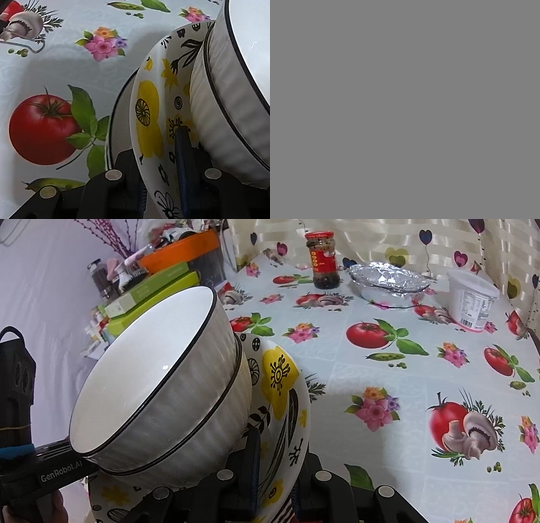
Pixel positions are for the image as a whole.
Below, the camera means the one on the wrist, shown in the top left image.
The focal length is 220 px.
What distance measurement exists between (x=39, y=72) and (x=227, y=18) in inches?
7.47

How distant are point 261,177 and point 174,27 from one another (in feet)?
0.852

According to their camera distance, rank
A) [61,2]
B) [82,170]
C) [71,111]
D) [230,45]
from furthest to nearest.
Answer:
[61,2]
[71,111]
[82,170]
[230,45]

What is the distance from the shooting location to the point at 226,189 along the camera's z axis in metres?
0.069

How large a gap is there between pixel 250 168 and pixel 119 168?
0.054m

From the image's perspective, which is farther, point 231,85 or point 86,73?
point 86,73

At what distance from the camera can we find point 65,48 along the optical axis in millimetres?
227

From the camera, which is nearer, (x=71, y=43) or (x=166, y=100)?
(x=166, y=100)

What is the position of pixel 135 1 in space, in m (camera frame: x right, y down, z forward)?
(-0.002, -0.165, 0.301)

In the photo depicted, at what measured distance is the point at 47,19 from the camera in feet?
0.795

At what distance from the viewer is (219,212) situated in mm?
61

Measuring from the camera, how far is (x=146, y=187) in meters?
0.081

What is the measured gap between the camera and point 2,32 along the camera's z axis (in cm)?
21.6

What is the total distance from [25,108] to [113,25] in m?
0.154

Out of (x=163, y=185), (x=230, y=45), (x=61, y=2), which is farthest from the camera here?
(x=61, y=2)

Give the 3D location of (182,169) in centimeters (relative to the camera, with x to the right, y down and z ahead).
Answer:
(1.9, 2.5, 8.5)

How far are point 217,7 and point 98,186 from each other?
397 millimetres

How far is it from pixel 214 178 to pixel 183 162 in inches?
0.64

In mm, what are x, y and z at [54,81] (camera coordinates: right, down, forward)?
(-82, -26, 205)

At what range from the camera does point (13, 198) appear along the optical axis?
144 mm

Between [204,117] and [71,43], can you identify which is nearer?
[204,117]

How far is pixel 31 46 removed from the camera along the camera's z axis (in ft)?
0.714

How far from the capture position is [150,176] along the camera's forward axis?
0.284 feet
